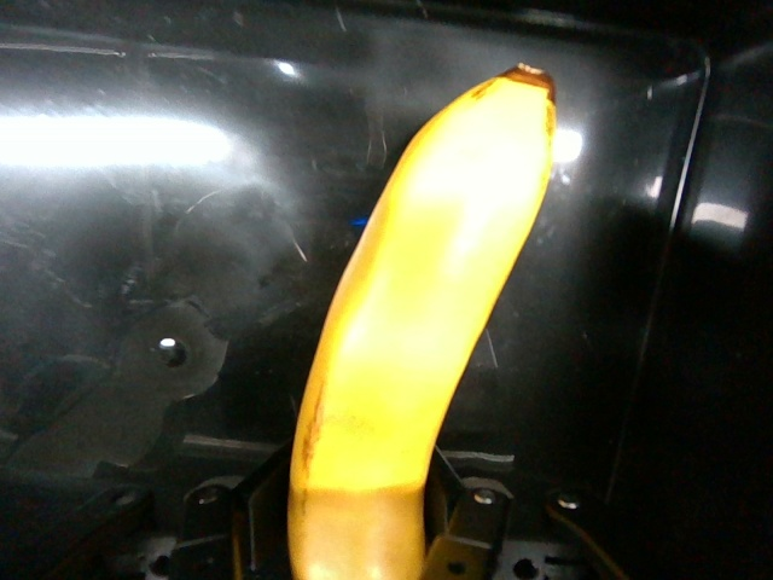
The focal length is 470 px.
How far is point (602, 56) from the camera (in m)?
0.132
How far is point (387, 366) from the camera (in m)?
0.108
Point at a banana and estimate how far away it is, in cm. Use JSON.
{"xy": [454, 214], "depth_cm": 10.3}
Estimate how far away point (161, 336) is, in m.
0.147
